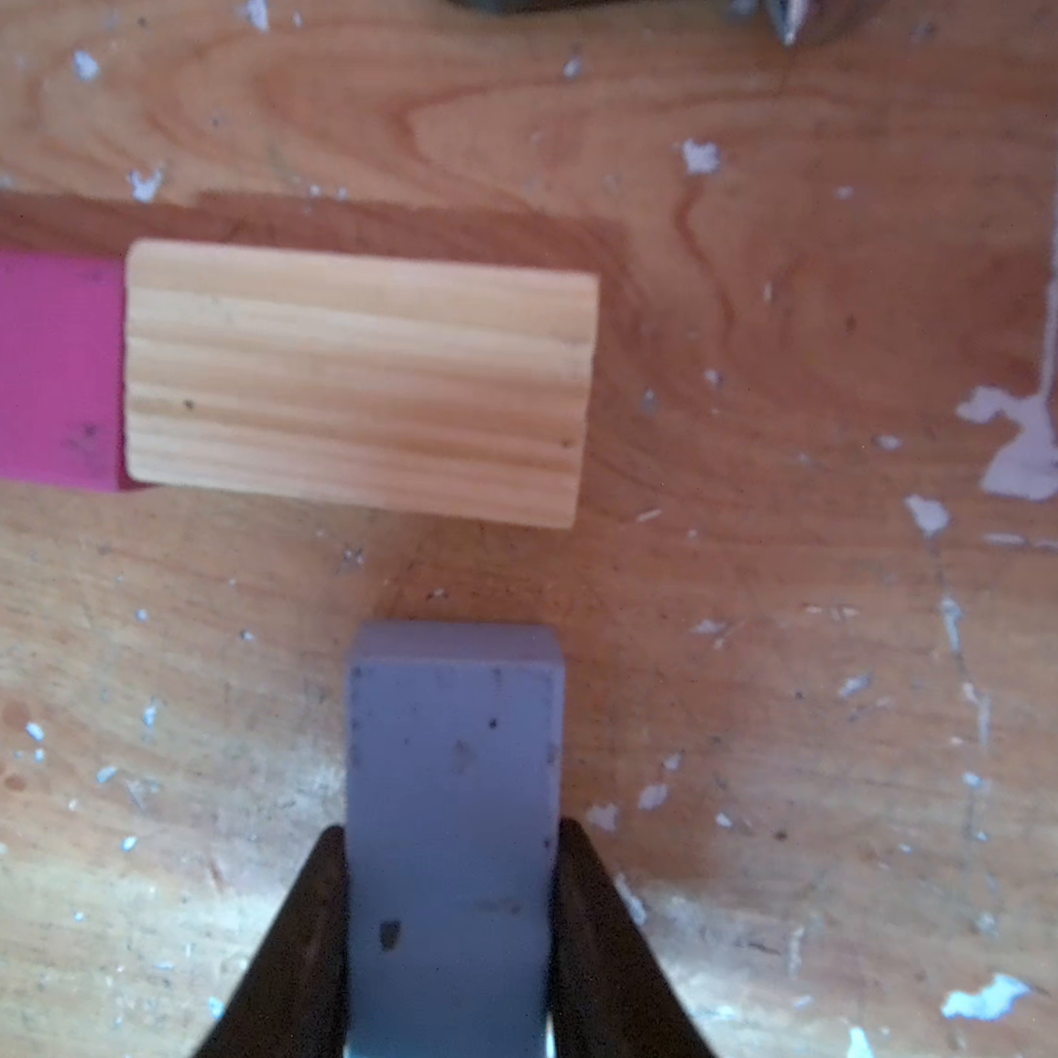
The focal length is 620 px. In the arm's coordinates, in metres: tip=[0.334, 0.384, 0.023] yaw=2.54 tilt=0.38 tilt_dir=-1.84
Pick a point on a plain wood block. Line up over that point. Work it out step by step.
Plain wood block: pixel (347, 379)
Going straight down, the gripper lands at: (458, 857)
Error right in the image: about -0.014 m
Error up in the image: about 0.067 m
Image right, in the arm's axes = (cos(yaw), sin(yaw)) = (cos(2.54), sin(2.54)) = (-0.824, 0.566)
Image up, in the arm's axes = (-sin(yaw), cos(yaw)) = (-0.566, -0.824)
Move = error right * image right + error up * image up = -0.014 * (-0.824, 0.566) + 0.067 * (-0.566, -0.824) = (-0.026, -0.063) m
Goal = tip + move = (0.334, 0.384) + (-0.026, -0.063) = (0.308, 0.321) m
Distance to move = sqrt((-0.026)^2 + (-0.063)^2) = 0.068 m
Already lined up (within 0.02 m)? 0.068 >= 0.02, so no
